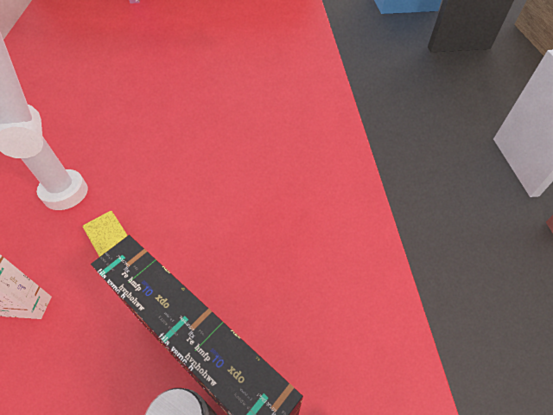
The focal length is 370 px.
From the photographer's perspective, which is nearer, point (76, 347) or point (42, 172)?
point (76, 347)

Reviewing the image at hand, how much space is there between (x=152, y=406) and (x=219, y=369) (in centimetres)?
10.0

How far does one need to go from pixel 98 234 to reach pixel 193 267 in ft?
0.599

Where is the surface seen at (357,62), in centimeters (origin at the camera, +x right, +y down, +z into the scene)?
(56.8, -101.7, 257.5)

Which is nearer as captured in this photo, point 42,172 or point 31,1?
point 42,172

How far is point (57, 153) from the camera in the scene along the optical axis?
2.793 feet

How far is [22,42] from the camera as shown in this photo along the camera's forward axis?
115.2 cm

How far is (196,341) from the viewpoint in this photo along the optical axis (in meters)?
0.396

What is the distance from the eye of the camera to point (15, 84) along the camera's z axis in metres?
0.569

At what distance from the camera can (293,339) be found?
589 millimetres

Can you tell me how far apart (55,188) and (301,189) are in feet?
1.617

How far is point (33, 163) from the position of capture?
665 mm

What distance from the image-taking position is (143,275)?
0.444 m

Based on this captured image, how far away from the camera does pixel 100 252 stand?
64.6 centimetres

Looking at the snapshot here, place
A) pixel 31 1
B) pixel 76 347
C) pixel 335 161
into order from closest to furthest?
pixel 76 347, pixel 335 161, pixel 31 1

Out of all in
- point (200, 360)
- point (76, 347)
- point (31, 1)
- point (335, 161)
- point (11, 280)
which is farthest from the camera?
point (31, 1)

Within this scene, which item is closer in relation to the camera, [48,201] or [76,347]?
[76,347]

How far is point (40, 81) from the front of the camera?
102.4 cm

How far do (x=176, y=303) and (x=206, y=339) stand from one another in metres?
0.056

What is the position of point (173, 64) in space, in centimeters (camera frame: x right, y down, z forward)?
(-30.1, -41.7, 106.9)

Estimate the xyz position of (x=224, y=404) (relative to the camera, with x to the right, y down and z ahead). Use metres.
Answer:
(-0.051, 0.192, 0.359)

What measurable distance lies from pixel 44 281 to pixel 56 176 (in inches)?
7.82

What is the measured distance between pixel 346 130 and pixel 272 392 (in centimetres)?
66.6
